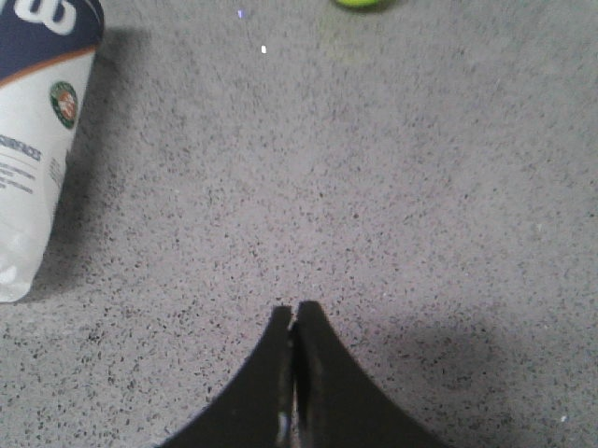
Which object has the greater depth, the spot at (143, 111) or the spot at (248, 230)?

The spot at (143, 111)

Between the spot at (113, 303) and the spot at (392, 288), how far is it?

6.4 in

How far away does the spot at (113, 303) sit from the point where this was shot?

10.6 in

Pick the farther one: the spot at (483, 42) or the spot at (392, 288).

The spot at (483, 42)

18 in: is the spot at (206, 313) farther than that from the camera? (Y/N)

N

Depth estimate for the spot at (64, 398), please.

9.6 in

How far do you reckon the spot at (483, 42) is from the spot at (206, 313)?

11.8 in

